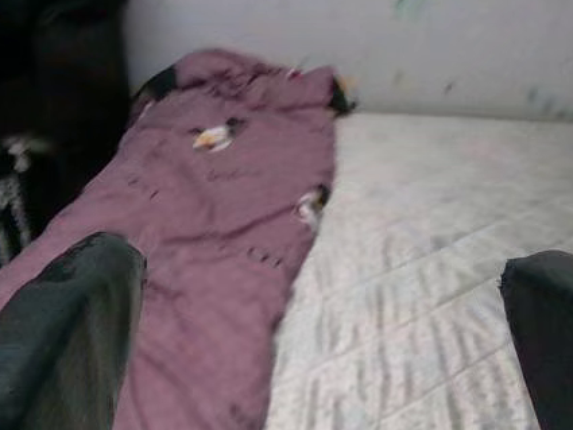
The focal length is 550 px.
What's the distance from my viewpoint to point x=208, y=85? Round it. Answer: About 127 centimetres
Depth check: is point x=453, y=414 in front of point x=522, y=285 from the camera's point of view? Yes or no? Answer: No
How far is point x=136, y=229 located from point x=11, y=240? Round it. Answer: About 57 centimetres
